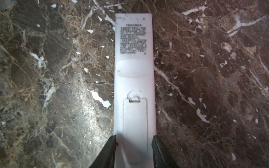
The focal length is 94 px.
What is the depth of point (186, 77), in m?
0.13
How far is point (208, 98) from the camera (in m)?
0.13
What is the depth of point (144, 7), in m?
0.14
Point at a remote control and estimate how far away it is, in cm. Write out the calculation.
Pixel: (134, 81)
Opposite edges: (114, 90), (154, 90)
Apparent size = 154 - 114 = 40 px
Physical size ≈ 4.7 cm
Distance = focal length * physical size / apparent size = 94 * 4.7 / 40 = 11.0 cm
